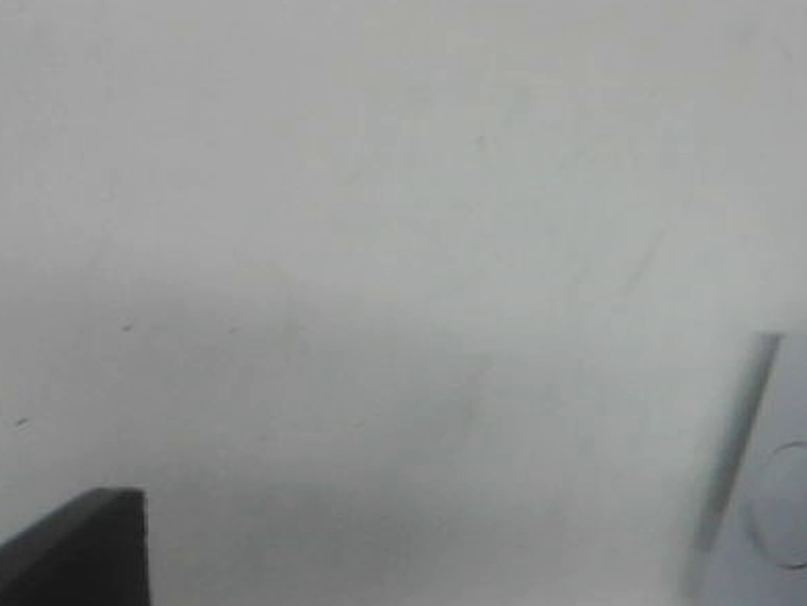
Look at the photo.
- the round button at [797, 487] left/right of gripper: right
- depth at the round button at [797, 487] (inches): 12.1
